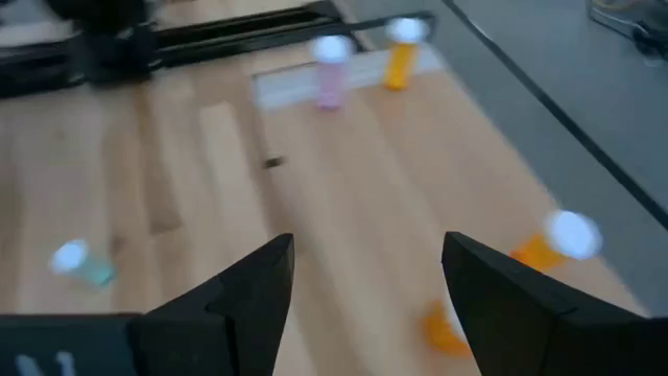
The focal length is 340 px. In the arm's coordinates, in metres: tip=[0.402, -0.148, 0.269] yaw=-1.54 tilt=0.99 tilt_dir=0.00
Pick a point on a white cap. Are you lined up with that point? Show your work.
White cap: pixel (574, 235)
Going straight down, the gripper lands at: (334, 374)
Error right in the image: about 0.126 m
Error up in the image: about 0.043 m
Image right, in the arm's axes = (cos(yaw), sin(yaw)) = (cos(-1.54), sin(-1.54)) = (0.031, -1.000)
Image up, in the arm's axes = (-sin(yaw), cos(yaw)) = (1.000, 0.031)
Move = error right * image right + error up * image up = 0.126 * (0.031, -1.000) + 0.043 * (1.000, 0.031) = (0.047, -0.125) m
New position = tip + move = (0.402, -0.148) + (0.047, -0.125) = (0.449, -0.273) m
Distance to move = sqrt(0.047^2 + (-0.125)^2) = 0.134 m
Lined up (within 0.02 m)? 0.134 >= 0.02, so no
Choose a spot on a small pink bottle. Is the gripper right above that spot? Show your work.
Small pink bottle: pixel (332, 47)
Going straight down, the gripper lands at: (334, 374)
Error right in the image: about -0.014 m
Error up in the image: about 0.198 m
Image right, in the arm's axes = (cos(yaw), sin(yaw)) = (cos(-1.54), sin(-1.54)) = (0.031, -1.000)
Image up, in the arm's axes = (-sin(yaw), cos(yaw)) = (1.000, 0.031)
Move = error right * image right + error up * image up = -0.014 * (0.031, -1.000) + 0.198 * (1.000, 0.031) = (0.198, 0.020) m
New position = tip + move = (0.402, -0.148) + (0.198, 0.020) = (0.600, -0.128) m
Distance to move = sqrt(0.198^2 + 0.020^2) = 0.199 m
Lined up (within 0.02 m)? 0.199 >= 0.02, so no
